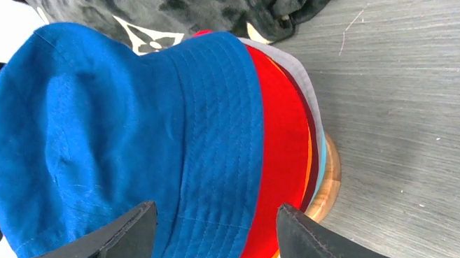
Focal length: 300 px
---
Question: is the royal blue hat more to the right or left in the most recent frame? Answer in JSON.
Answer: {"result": "left"}

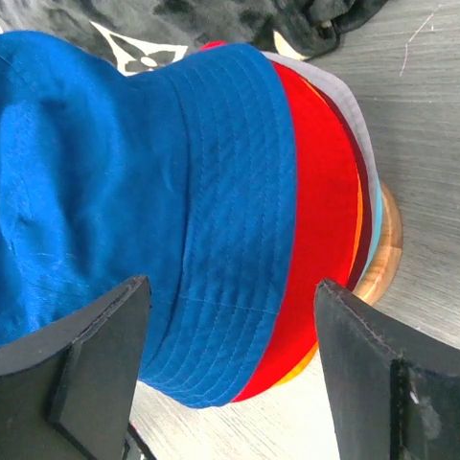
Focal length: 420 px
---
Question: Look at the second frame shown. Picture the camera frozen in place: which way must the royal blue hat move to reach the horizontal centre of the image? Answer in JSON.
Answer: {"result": "right"}

